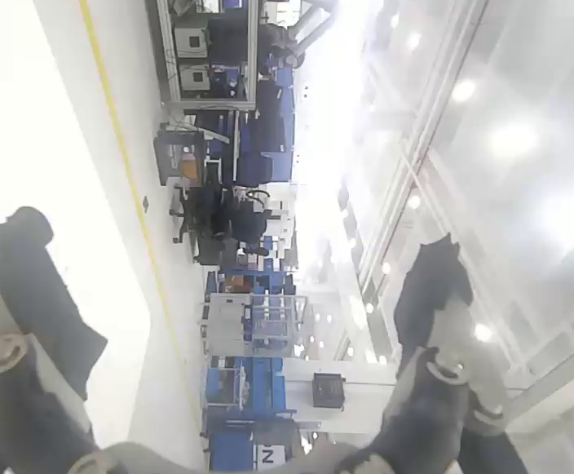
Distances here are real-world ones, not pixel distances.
the point at [231, 147] distance from the point at [124, 127]: 1.3 m.
Distance (the point at [324, 330], the point at [448, 12]): 5.7 m.
camera depth of the point at [448, 12]: 5.3 m.
the point at [253, 19] z distance from camera: 2.8 m.
the point at [155, 177]–the point at [253, 19] distance: 1.5 m.
relative depth the point at [351, 302] wrt the point at [155, 177]: 4.6 m.
deeper of the point at [124, 127] and the point at [324, 330]: The point at [324, 330].
the point at [231, 147] distance from viewpoint: 3.6 m.
